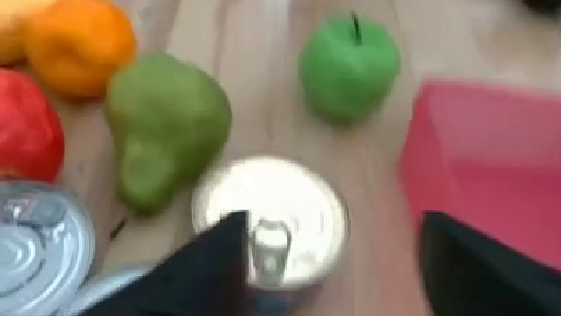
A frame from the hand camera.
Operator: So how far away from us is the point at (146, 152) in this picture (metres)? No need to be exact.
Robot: 0.26 m.
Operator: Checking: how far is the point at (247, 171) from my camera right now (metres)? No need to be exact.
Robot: 0.26 m.
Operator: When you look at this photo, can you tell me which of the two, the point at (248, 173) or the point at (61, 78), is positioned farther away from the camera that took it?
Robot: The point at (61, 78).
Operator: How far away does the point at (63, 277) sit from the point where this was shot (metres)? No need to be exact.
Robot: 0.21 m.
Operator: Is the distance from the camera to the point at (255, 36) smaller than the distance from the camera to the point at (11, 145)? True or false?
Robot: False.
